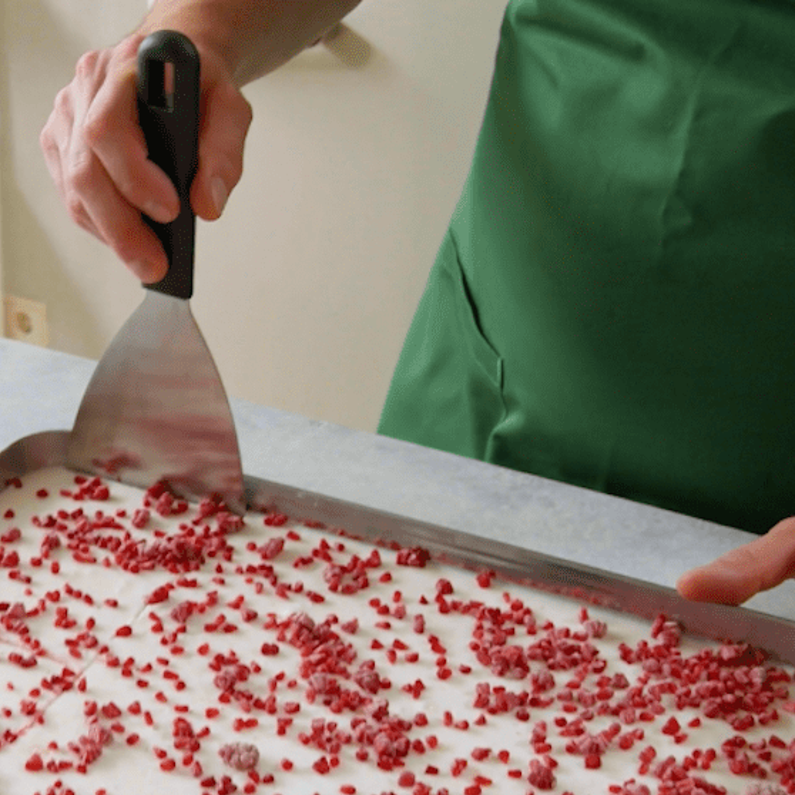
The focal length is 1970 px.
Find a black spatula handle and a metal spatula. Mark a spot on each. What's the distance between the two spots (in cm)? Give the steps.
Black spatula handle: pixel (171, 143), depth ≈ 92.5 cm
Metal spatula: pixel (164, 339), depth ≈ 96.5 cm
Gap in the image plane ≈ 8.8 cm
Depth gap = 96.5 − 92.5 = 4.0 cm
Total distance = √(gap in the image plane² + depth gap²) = √(8.8² + 4.0²) = 9.7 cm
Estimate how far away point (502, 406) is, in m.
1.077
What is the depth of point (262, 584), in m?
0.940
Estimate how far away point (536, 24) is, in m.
1.039
